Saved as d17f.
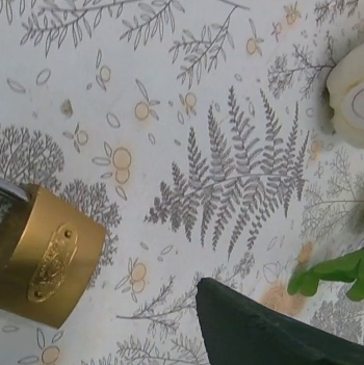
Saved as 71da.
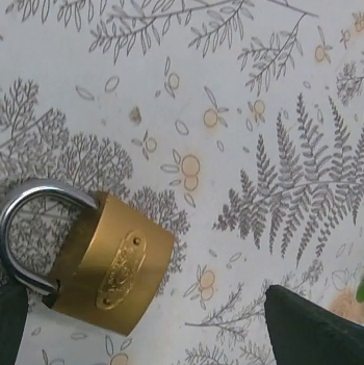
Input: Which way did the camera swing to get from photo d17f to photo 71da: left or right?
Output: left
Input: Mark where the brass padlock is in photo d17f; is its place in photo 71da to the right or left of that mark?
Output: right
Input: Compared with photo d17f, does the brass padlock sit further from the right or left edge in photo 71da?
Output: left
